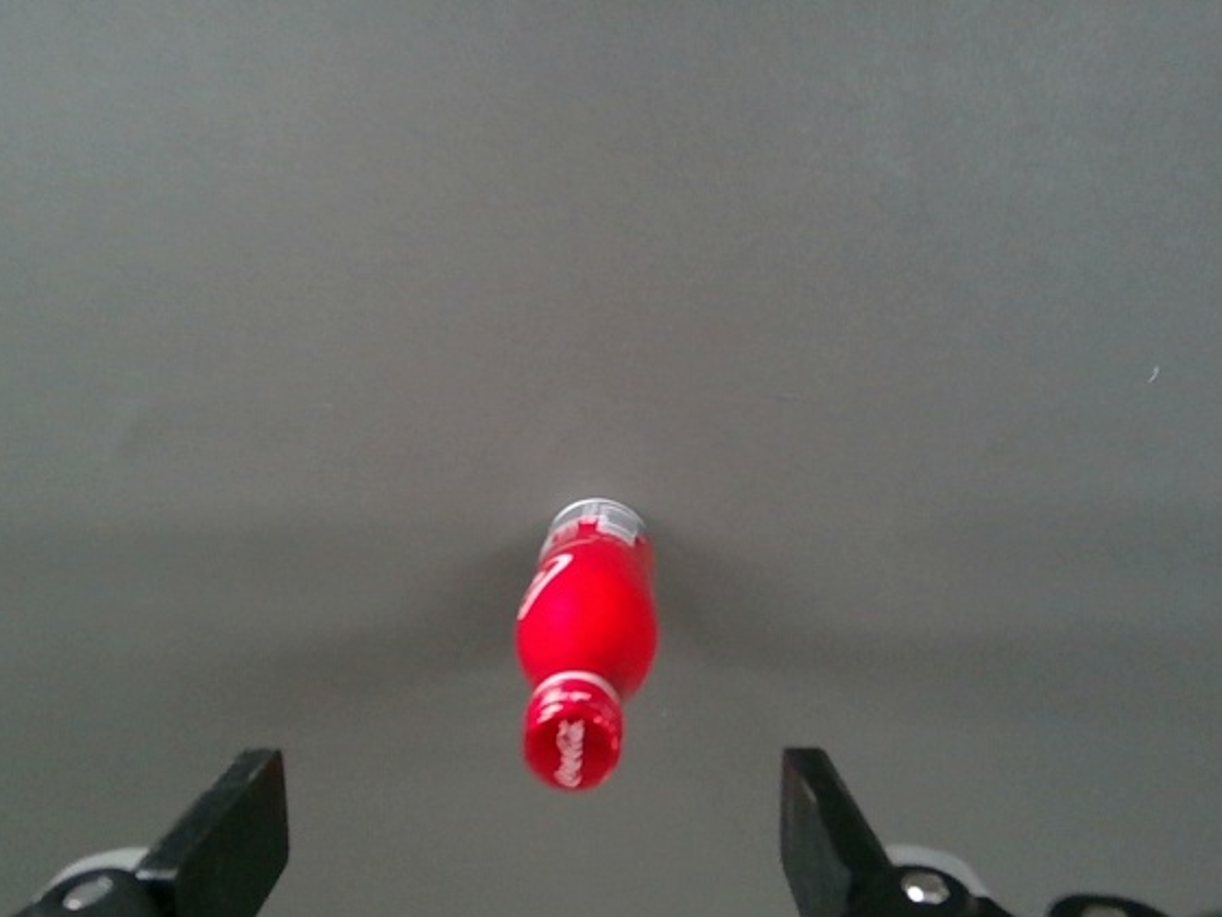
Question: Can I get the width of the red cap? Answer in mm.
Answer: 29

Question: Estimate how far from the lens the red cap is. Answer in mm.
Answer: 247

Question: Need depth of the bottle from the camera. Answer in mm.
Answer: 288

